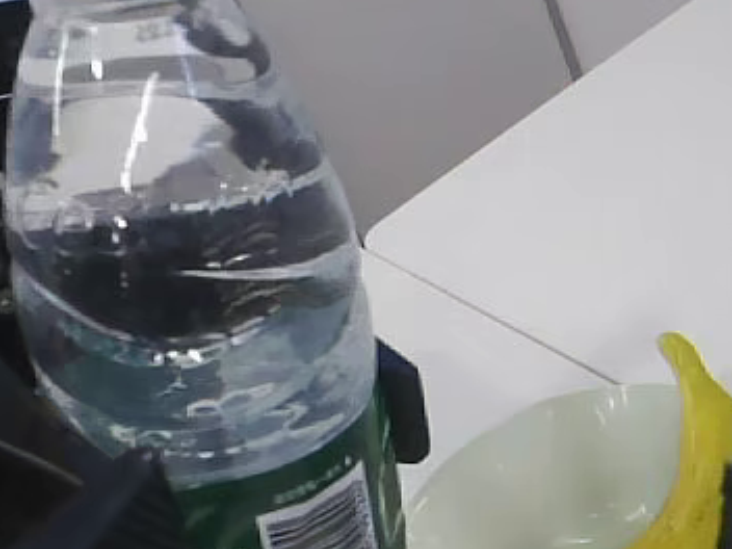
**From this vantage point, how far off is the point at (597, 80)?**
Approx. 98.9 centimetres.

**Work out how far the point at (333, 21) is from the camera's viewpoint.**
Approx. 142.3 centimetres.

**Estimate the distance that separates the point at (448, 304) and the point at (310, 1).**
Approx. 75.4 centimetres.

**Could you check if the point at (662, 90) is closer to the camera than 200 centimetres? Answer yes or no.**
Yes.

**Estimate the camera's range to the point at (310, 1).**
Approx. 140.2 centimetres.

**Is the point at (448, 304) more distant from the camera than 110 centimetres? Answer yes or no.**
No.

